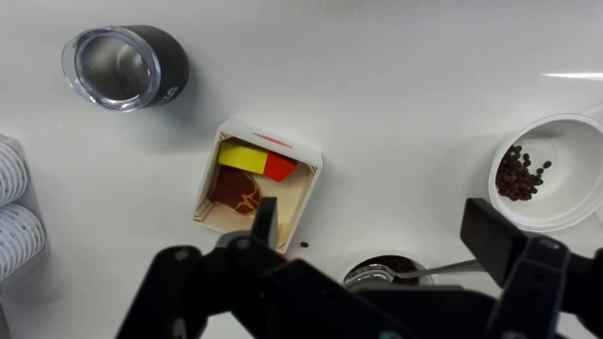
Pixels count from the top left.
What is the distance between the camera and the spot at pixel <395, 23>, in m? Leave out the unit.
0.416
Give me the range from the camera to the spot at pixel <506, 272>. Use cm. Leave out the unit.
12.8
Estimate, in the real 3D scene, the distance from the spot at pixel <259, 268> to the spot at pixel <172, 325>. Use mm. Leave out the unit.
28
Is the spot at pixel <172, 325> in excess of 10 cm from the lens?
No.
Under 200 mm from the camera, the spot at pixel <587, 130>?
No.
